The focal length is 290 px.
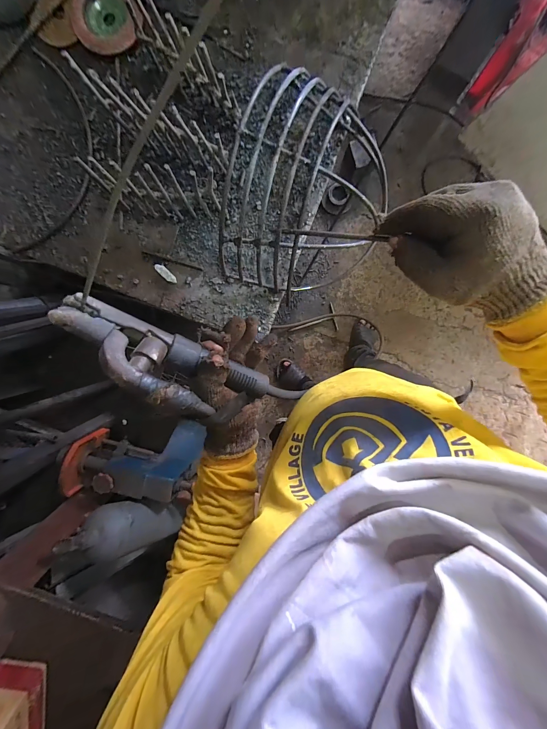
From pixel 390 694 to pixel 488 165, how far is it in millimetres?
1579

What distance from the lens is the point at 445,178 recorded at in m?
1.178

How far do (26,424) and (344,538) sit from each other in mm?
1210

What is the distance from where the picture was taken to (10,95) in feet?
1.258

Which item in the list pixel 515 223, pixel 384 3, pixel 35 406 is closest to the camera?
pixel 515 223

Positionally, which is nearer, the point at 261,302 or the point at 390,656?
the point at 390,656

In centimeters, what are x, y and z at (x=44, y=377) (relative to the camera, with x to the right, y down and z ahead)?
(-103.1, 5.9, 130.2)

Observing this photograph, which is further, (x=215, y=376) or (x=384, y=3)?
(x=384, y=3)

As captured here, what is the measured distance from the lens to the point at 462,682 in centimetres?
11.6

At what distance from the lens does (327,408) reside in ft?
1.125

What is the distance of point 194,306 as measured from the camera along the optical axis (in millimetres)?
403

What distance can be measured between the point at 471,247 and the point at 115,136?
1.483ft

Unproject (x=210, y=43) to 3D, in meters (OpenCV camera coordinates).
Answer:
(-0.081, -0.415, 0.373)

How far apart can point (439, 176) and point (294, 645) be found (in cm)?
153.7

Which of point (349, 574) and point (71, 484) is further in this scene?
point (71, 484)

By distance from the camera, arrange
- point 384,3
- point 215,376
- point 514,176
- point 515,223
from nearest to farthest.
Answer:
point 515,223 → point 215,376 → point 384,3 → point 514,176

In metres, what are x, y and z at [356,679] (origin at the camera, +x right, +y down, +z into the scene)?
(0.037, 0.139, 0.128)

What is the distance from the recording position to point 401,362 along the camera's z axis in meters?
1.307

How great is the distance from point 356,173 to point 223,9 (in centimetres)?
89.6

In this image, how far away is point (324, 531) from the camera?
187 millimetres

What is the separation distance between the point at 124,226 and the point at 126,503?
81.1 cm

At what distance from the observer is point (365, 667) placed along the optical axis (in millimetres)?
131

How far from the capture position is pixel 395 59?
1143 mm
